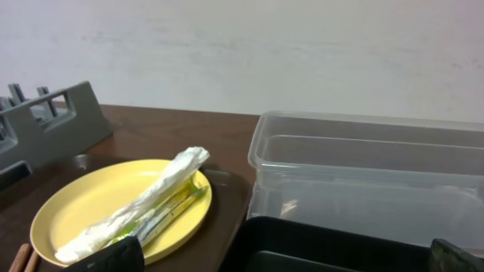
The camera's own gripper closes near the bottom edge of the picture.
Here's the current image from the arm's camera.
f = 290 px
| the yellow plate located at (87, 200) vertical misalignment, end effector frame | 0.125 meters down |
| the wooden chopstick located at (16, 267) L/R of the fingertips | Left |
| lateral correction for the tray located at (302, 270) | Right |
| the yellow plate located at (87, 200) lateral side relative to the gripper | Left |
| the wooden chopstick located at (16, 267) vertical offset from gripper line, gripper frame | 0.135 meters down |
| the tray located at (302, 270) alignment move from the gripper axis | 0.021 meters right; 0.150 meters down |
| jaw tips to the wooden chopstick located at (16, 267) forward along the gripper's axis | 0.129 meters |
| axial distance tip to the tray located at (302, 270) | 0.142 meters |
